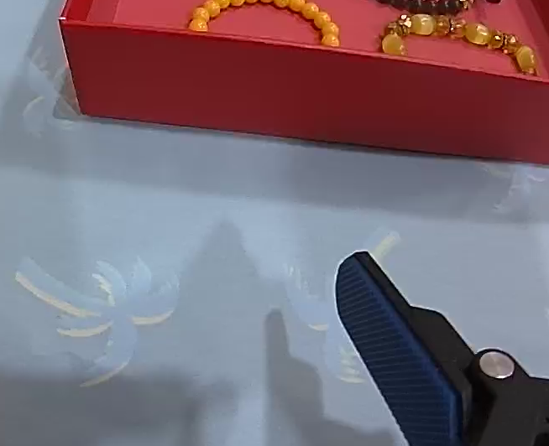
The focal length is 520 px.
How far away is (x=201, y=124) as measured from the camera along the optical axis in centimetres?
18.2

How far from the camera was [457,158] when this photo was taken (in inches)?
8.01

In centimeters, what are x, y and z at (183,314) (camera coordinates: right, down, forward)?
(-2.7, 2.9, 16.0)

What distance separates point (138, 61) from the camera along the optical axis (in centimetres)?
15.1

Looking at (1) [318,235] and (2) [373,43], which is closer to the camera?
(1) [318,235]

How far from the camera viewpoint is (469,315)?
0.177 meters

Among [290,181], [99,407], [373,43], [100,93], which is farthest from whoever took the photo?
[373,43]

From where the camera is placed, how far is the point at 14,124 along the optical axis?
174 millimetres

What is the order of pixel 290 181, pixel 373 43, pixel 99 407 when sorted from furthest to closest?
pixel 373 43 → pixel 290 181 → pixel 99 407

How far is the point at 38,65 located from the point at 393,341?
0.568 feet

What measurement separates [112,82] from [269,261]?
0.261 ft

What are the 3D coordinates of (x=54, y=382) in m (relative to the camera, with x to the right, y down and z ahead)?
(-0.062, 0.051, 0.142)

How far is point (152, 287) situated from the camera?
16.2cm

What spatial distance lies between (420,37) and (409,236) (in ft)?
0.332

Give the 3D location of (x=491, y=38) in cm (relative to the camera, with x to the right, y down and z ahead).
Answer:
(11.3, -8.3, 23.1)

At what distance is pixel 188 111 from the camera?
0.175 metres

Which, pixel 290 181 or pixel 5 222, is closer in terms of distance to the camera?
pixel 5 222

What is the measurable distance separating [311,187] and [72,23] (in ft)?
0.327

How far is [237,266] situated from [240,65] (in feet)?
0.210

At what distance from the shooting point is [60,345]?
0.483 feet

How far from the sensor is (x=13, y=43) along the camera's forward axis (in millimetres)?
190

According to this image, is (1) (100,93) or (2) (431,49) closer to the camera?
(1) (100,93)

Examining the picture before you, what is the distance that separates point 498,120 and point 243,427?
0.135m
